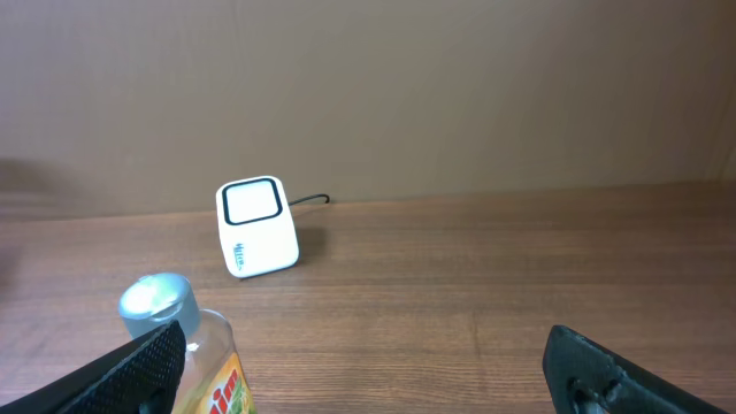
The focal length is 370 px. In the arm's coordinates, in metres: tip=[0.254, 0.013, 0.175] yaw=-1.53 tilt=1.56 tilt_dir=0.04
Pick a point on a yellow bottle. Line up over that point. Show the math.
Yellow bottle: pixel (156, 300)
Going straight down, the gripper lands: below the image
Gap right in the image ≈ -0.097 m
Gap up in the image ≈ 0.062 m
Image right, in the arm's axes = (cos(yaw), sin(yaw)) = (cos(-1.53), sin(-1.53)) = (0.041, -0.999)
Image up, in the arm's axes = (-sin(yaw), cos(yaw)) = (0.999, 0.041)
Move = gap right * image right + gap up * image up = -0.097 * (0.041, -0.999) + 0.062 * (0.999, 0.041) = (0.058, 0.099) m
Target = tip + move = (0.254, 0.013) + (0.058, 0.099) = (0.312, 0.112) m
Distance to move = sqrt(0.058^2 + 0.099^2) = 0.115 m
Lined up before the move (within 0.02 m)? 0.115 >= 0.02, so no
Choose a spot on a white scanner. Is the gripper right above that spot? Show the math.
White scanner: pixel (259, 243)
Going straight down, the gripper lands: below the image
Gap right in the image ≈ -0.140 m
Gap up in the image ≈ 0.317 m
Image right, in the arm's axes = (cos(yaw), sin(yaw)) = (cos(-1.53), sin(-1.53)) = (0.041, -0.999)
Image up, in the arm's axes = (-sin(yaw), cos(yaw)) = (0.999, 0.041)
Move = gap right * image right + gap up * image up = -0.140 * (0.041, -0.999) + 0.317 * (0.999, 0.041) = (0.311, 0.153) m
Target = tip + move = (0.254, 0.013) + (0.311, 0.153) = (0.565, 0.166) m
Distance to move = sqrt(0.311^2 + 0.153^2) = 0.347 m
Lined up (within 0.02 m)? 0.347 >= 0.02, so no
